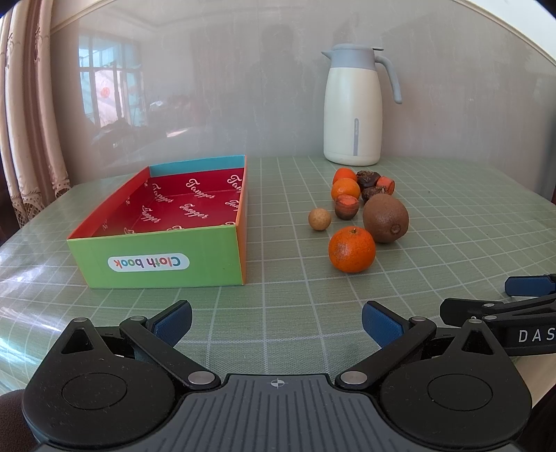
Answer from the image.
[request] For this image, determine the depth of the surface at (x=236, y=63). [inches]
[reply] Looks like 19.7 in.
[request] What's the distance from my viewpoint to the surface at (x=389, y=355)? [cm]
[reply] Its depth is about 6.9 cm.
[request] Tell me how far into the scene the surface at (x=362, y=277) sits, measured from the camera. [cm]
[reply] 22.0 cm.
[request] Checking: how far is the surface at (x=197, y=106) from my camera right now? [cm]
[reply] 54.6 cm or so.
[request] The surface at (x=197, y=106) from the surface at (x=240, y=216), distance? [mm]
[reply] Roughly 488 mm in a straight line.
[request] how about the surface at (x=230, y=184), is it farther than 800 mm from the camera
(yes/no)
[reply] no
